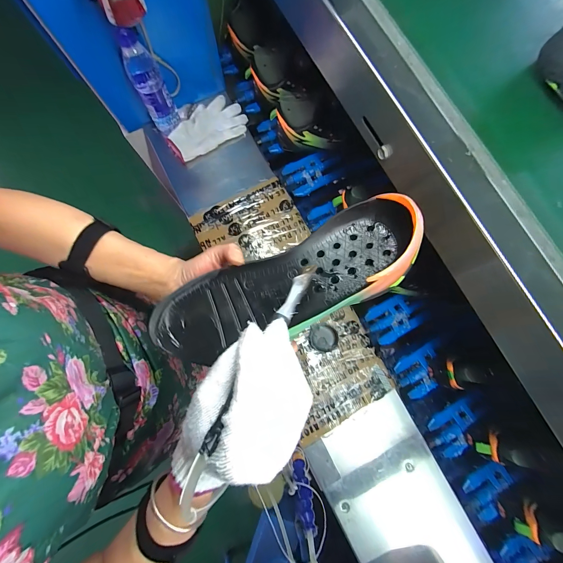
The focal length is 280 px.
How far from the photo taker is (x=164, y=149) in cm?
78.0

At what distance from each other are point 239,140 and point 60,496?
73.0 cm

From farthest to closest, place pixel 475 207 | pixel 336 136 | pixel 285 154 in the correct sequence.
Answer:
pixel 285 154 → pixel 336 136 → pixel 475 207

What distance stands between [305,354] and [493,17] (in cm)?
75.8

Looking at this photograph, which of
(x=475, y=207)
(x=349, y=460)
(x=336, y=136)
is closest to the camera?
(x=475, y=207)

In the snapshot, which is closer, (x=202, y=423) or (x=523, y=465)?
(x=202, y=423)

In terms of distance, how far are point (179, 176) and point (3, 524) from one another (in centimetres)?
83.5

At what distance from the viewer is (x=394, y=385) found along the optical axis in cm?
60.8

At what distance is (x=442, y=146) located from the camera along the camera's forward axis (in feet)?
0.93

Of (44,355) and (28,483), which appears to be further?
(44,355)

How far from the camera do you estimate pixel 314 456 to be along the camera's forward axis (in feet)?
1.89

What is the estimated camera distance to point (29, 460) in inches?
6.86

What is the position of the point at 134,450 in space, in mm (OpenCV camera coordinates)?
(-186, 213, 350)

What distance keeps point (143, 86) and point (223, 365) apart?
645 mm

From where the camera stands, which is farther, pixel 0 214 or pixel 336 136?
pixel 336 136

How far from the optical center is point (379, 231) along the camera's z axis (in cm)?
27.8

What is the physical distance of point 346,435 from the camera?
4.347 ft

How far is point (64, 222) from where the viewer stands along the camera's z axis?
31.9 centimetres

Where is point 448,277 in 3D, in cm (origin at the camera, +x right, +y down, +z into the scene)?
(32.6, -0.8, 54.3)

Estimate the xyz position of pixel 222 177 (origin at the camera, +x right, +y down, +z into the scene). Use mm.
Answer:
(-149, -260, 696)

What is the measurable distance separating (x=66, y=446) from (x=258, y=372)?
14.5 centimetres

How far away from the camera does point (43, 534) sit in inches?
6.91

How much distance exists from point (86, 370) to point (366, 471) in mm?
1173
